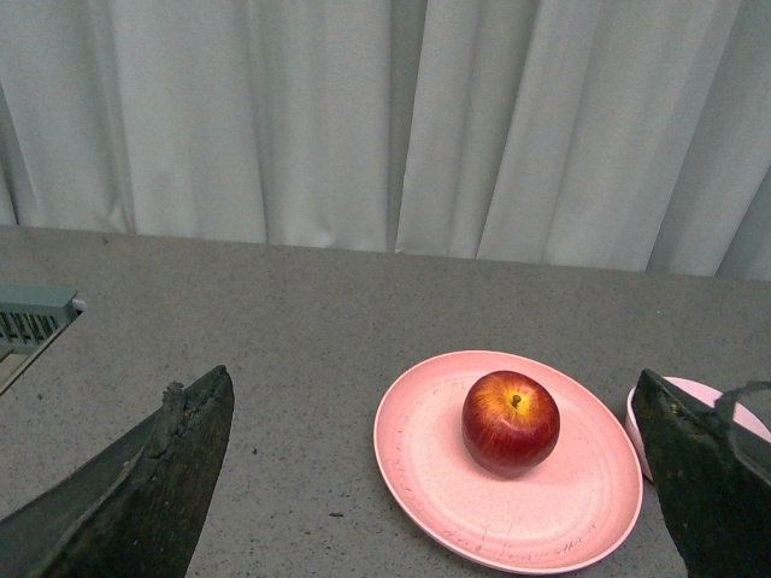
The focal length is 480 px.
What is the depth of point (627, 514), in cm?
36.9
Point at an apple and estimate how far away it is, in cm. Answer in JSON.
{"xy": [510, 416], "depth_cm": 37.7}
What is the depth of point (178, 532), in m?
0.079
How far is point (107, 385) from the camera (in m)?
0.479
